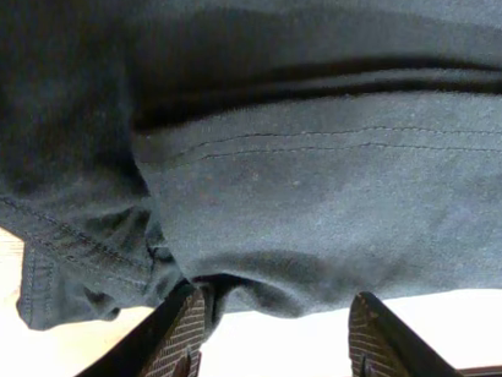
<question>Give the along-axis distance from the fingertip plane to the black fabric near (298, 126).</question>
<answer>3.7 cm</answer>
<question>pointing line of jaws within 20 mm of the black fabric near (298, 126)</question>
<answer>No</answer>
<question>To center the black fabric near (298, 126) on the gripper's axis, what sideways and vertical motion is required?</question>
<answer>Right 0.6 cm and up 3.2 cm</answer>
